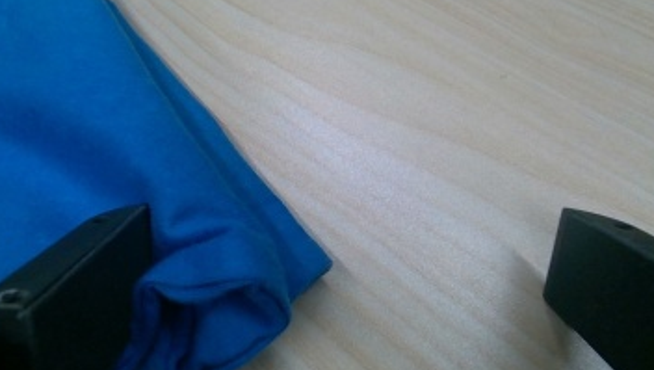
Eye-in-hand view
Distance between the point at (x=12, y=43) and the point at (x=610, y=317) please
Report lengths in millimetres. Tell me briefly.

My estimate is 163 mm.

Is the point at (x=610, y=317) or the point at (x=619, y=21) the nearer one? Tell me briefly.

The point at (x=610, y=317) is in front.

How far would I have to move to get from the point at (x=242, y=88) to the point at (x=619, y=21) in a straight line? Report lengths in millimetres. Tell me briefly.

Just about 130 mm.

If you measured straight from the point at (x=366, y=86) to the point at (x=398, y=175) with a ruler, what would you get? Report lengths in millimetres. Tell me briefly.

Just about 34 mm.

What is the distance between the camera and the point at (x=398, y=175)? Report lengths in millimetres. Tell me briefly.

Estimated at 114 mm.

